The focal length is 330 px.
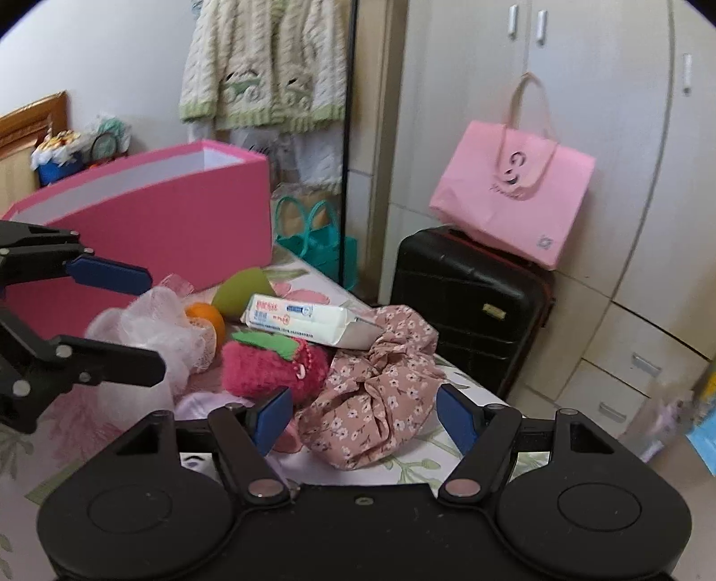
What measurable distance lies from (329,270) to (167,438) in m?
1.014

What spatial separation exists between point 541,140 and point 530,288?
0.324 metres

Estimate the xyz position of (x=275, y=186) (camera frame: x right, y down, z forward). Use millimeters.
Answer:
(-438, -655, 1539)

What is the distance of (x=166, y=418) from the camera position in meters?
0.083

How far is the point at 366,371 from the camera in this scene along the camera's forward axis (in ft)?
0.578

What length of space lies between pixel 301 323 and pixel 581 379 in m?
0.887

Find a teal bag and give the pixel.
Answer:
(313, 241)

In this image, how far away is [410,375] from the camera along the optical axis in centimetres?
17.1

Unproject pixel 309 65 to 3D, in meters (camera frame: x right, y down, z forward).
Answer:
(-0.177, -0.838, 0.867)

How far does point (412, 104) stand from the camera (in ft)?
2.581

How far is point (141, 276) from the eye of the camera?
174 mm

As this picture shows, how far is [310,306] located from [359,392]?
0.057m

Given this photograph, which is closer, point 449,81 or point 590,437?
point 590,437

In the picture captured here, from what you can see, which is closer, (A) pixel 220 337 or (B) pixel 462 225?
(A) pixel 220 337

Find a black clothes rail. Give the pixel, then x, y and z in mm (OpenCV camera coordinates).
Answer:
[345, 164], at (-43, -381, 767)

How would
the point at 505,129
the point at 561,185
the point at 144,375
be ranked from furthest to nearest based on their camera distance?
the point at 505,129 → the point at 561,185 → the point at 144,375

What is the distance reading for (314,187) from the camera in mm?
1207

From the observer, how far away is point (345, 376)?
0.580 feet

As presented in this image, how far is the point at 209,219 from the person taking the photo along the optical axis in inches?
10.06
